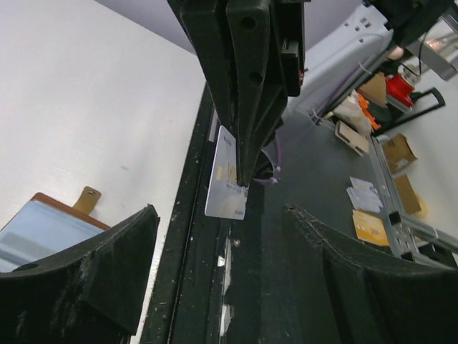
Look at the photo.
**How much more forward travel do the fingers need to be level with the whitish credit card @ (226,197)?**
1.1 inches

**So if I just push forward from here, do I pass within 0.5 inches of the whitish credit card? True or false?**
false

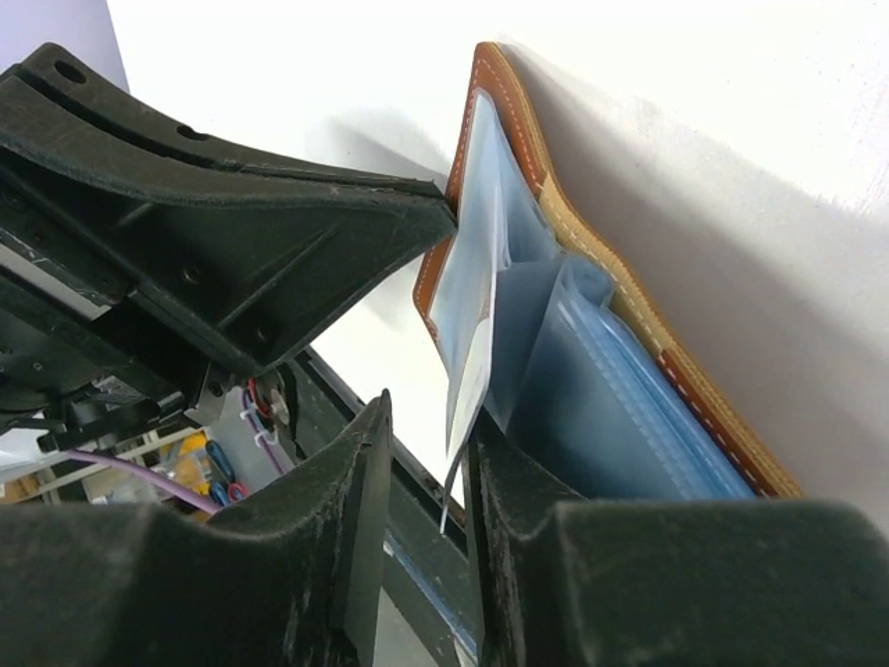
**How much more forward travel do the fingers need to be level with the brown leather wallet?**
2.4 inches

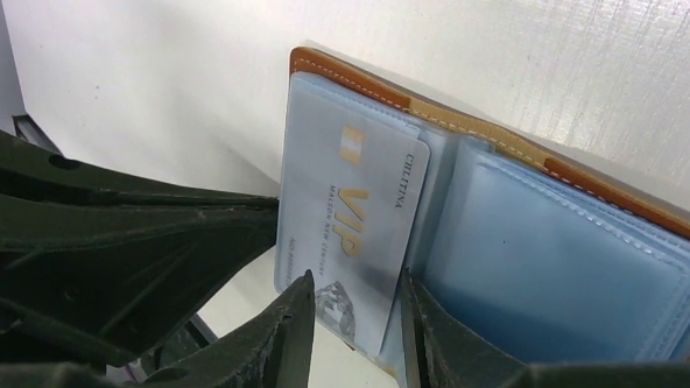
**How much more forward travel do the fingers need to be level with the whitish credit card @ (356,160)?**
1.1 inches

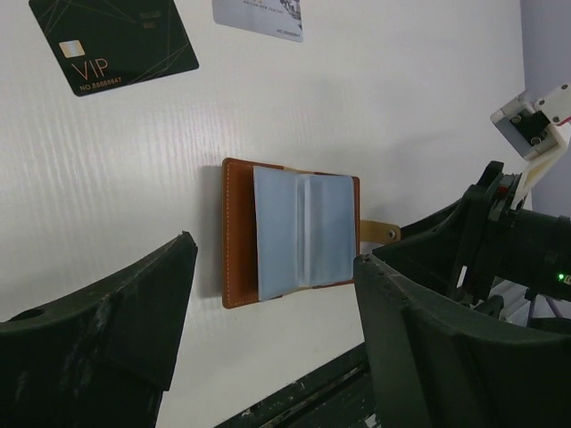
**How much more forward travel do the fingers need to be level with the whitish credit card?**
9.2 inches

